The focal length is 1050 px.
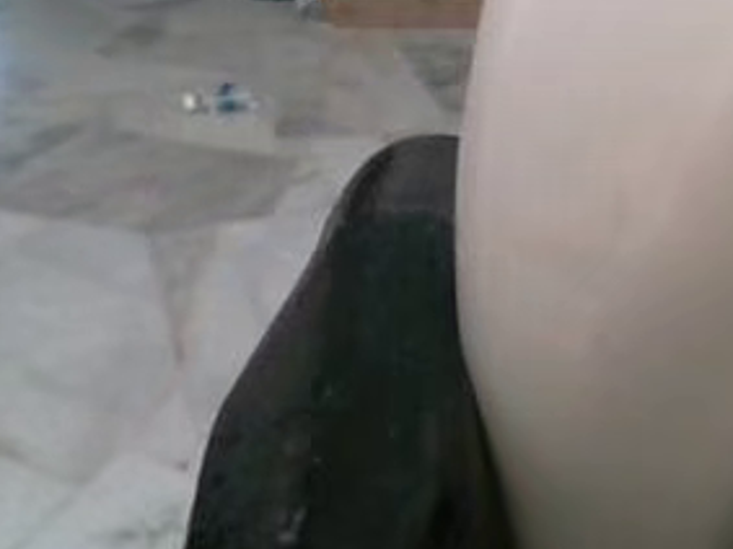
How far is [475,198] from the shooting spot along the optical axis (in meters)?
0.061

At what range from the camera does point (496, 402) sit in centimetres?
6.1

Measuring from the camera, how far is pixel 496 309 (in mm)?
59

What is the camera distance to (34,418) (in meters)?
1.239

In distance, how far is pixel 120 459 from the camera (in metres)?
1.185
